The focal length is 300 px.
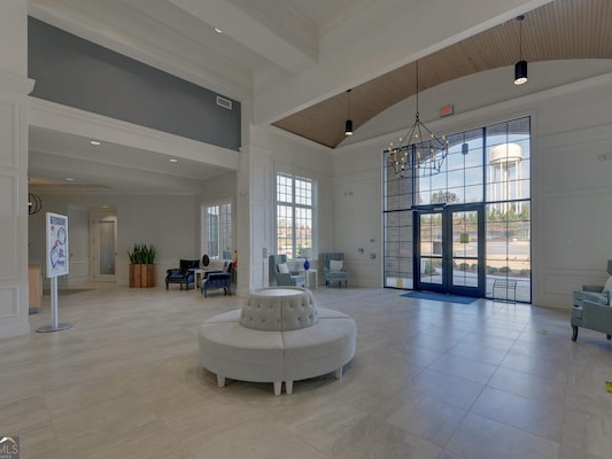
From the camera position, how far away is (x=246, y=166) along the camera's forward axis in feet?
25.7

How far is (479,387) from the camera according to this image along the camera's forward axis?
2.91m

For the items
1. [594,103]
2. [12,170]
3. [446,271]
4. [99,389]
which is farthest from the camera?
[446,271]

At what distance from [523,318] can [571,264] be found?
70.9 inches

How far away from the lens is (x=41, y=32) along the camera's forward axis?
5168 mm

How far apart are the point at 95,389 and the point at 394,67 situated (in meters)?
5.83

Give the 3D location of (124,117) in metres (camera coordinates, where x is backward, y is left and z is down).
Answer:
(-6.05, 3.49, -2.16)

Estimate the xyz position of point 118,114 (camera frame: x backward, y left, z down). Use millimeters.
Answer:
(-5983, 3556, -2205)

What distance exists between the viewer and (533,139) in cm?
640

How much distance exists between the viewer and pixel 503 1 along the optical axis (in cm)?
370

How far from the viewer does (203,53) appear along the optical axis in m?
6.59

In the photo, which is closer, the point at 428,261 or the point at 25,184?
the point at 25,184

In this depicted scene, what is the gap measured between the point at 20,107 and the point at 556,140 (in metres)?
9.62

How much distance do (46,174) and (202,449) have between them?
828 centimetres

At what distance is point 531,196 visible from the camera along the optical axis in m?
6.43

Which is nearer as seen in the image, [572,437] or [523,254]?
[572,437]

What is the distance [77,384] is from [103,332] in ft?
6.57

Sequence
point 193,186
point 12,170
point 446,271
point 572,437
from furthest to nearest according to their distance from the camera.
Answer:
point 193,186 → point 446,271 → point 12,170 → point 572,437

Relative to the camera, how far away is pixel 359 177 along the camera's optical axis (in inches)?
378

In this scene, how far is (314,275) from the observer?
373 inches

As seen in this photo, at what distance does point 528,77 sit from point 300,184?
620 centimetres

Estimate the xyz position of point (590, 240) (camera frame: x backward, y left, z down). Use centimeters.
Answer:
(-571, -559, 21)

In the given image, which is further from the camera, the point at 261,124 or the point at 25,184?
the point at 261,124
